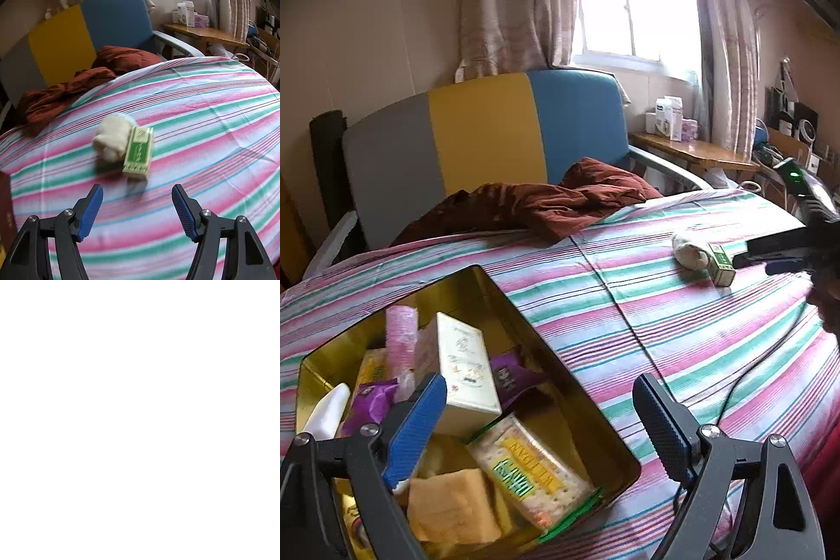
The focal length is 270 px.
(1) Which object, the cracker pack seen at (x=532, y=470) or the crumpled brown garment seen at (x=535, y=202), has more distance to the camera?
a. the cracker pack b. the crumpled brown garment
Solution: b
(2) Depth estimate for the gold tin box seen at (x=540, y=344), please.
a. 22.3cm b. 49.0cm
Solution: a
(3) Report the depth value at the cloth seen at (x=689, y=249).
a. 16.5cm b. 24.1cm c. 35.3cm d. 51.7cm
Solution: c
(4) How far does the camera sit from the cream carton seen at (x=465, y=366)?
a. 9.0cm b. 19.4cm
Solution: b
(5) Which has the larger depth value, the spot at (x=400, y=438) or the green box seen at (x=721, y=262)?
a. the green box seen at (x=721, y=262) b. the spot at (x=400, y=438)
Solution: a
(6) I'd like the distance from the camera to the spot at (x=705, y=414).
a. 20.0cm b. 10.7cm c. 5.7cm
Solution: a
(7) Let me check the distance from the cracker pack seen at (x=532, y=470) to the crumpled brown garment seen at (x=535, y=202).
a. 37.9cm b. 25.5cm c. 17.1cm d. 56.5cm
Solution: a
